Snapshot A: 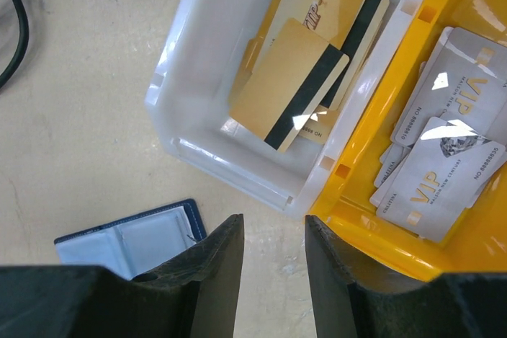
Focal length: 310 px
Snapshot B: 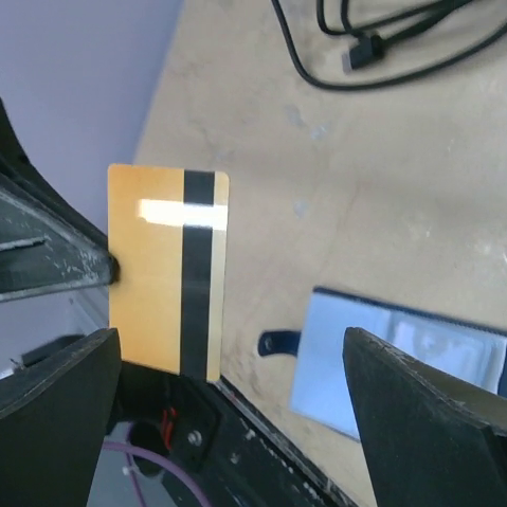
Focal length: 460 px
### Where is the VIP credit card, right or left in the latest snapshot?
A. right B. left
B. left

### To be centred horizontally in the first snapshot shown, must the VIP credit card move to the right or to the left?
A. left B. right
A. left

